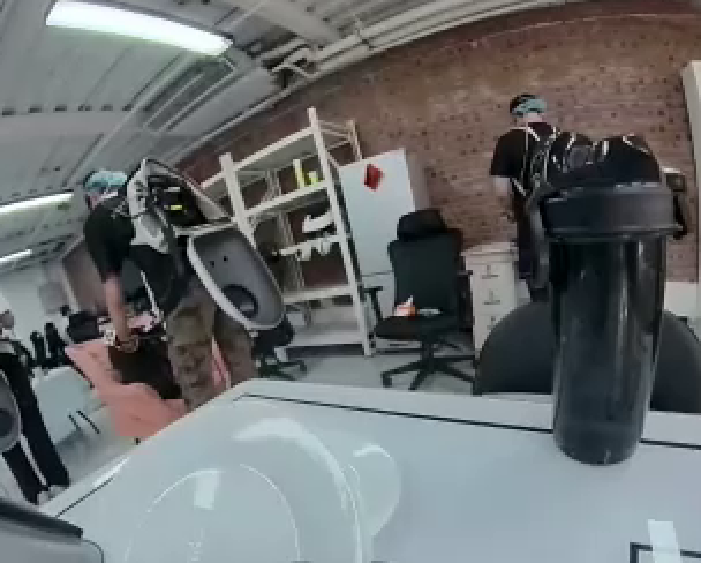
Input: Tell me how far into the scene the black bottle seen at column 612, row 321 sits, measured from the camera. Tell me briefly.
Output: 17.9 cm.
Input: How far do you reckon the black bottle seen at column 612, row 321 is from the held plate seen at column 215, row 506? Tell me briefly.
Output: 23.1 cm or so.
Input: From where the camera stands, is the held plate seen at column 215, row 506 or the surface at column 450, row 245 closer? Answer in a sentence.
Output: The held plate seen at column 215, row 506 is nearer the lens.
